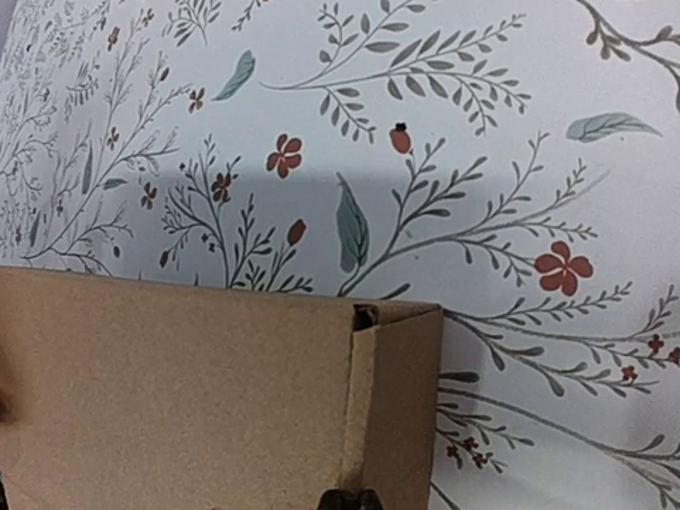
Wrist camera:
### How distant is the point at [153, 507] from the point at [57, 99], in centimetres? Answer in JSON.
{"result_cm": 33.6}

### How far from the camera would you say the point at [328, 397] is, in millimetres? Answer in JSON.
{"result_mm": 95}

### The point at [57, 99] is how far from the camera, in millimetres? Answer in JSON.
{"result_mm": 331}

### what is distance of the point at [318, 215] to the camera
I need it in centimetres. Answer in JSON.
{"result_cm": 16.3}

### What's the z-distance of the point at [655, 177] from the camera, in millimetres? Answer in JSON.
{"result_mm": 101}

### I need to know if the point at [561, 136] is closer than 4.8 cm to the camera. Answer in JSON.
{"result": false}

